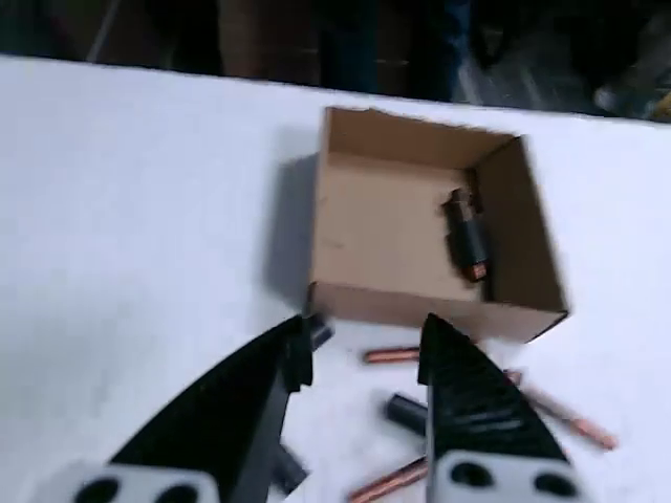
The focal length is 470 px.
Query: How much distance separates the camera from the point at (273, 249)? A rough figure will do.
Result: I'd estimate 0.33m.
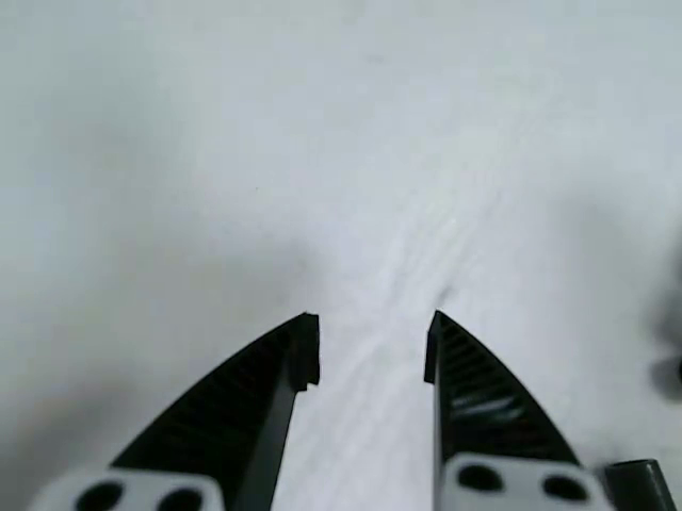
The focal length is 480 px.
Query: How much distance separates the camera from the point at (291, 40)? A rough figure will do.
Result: I'd estimate 0.26m.
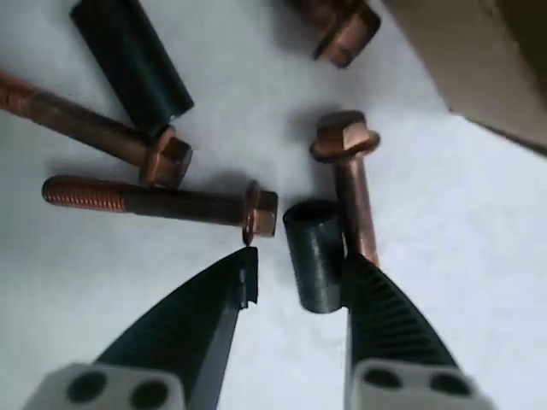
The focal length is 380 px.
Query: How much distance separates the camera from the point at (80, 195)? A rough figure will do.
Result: I'd estimate 0.12m.
